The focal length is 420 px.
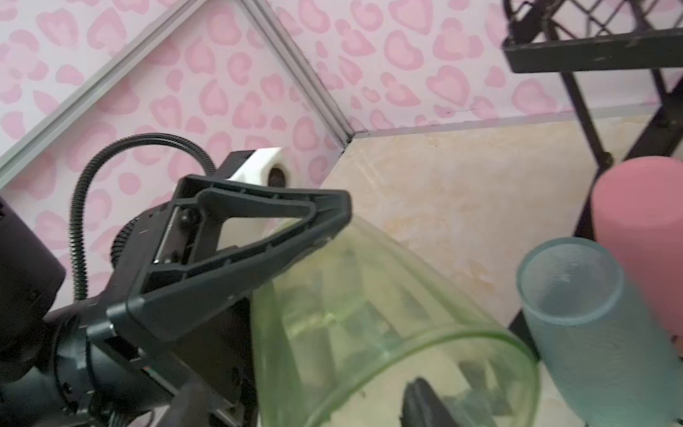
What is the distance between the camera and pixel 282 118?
33.23 inches

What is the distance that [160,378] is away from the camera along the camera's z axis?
0.165 meters

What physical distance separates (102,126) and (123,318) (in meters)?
0.602

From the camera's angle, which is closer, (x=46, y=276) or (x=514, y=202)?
(x=46, y=276)

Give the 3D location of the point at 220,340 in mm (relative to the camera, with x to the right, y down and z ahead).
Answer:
(-53, 50, 184)

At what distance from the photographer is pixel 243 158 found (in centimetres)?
25.5

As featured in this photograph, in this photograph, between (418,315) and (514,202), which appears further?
(514,202)

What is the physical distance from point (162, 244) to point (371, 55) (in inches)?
25.12

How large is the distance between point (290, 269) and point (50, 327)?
0.130 meters

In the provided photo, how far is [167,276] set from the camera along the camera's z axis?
0.146 meters

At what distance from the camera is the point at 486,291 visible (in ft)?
1.555

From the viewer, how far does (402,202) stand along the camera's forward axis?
2.122 ft

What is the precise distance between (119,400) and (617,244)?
0.309 m

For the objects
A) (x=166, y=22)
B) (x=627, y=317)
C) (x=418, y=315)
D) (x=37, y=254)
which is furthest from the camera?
(x=166, y=22)

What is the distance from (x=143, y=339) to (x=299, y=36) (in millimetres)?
729

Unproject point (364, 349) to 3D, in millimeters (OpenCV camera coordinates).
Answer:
(5, 32, 112)

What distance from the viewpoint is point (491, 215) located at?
0.535 m

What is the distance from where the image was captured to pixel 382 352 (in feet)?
0.360

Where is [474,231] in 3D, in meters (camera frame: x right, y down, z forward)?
(0.158, 0.017, 0.534)

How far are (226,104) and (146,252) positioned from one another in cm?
66.0

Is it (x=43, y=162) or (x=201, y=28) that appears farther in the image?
(x=201, y=28)

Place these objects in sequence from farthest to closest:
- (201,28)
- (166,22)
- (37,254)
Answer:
(201,28), (166,22), (37,254)

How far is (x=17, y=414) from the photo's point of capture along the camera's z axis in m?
0.200
